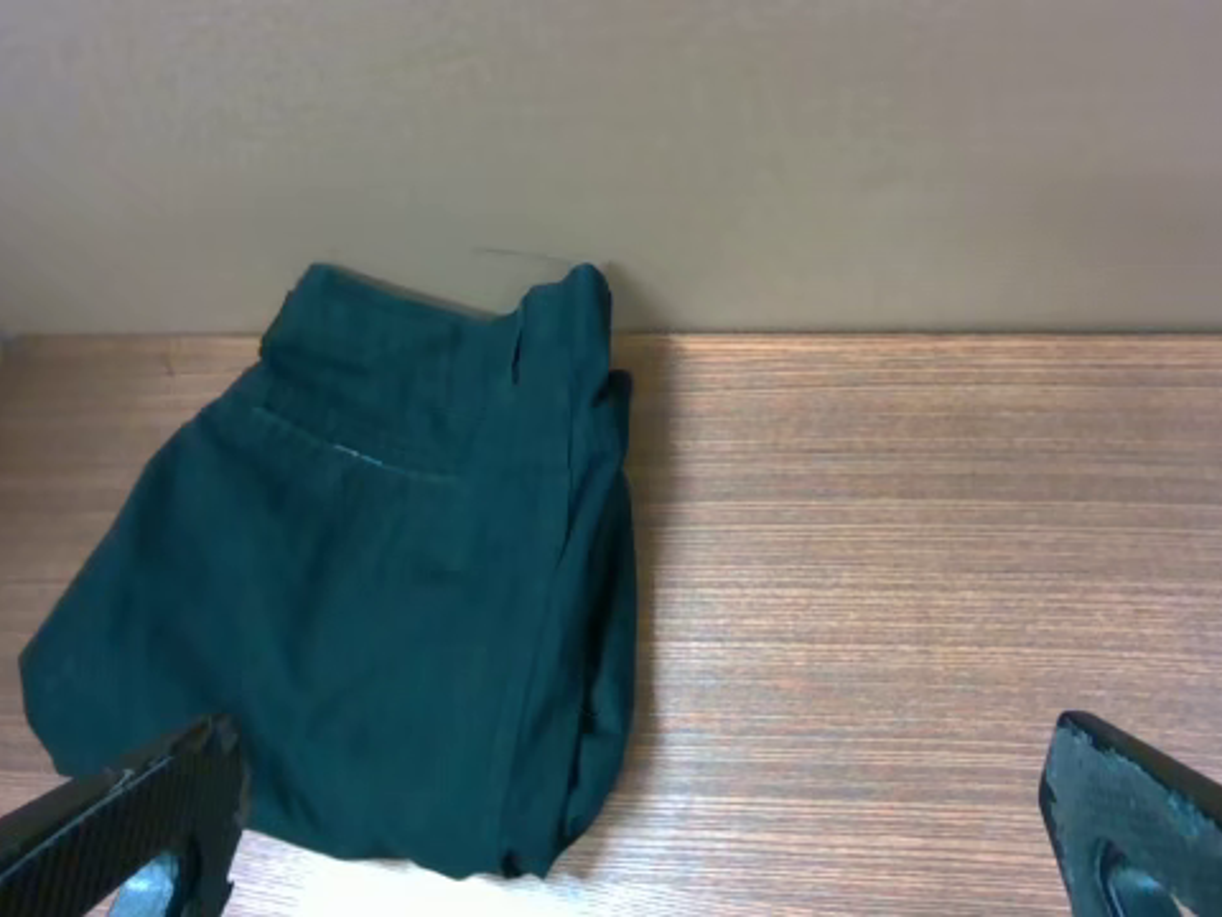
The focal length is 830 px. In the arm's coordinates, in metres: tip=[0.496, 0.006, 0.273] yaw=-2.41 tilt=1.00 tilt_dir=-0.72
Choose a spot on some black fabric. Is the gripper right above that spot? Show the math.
Black fabric: pixel (357, 587)
Where the gripper would land: (768, 892)
Offset right in the picture ~ -0.187 m
Offset up in the picture ~ 0.129 m
Picture right, in the arm's axes = (cos(yaw), sin(yaw)) = (cos(-2.41), sin(-2.41)) = (-0.744, -0.668)
Picture up, in the arm's axes = (-sin(yaw), cos(yaw)) = (0.668, -0.744)
Move = offset right * picture right + offset up * picture up = -0.187 * (-0.744, -0.668) + 0.129 * (0.668, -0.744) = (0.225, 0.029) m
Goal = tip + move = (0.496, 0.006) + (0.225, 0.029) = (0.721, 0.035) m
Distance to move = sqrt(0.225**2 + 0.029**2) = 0.227 m
Lined up (within 0.02 m)? 0.227 >= 0.02, so no
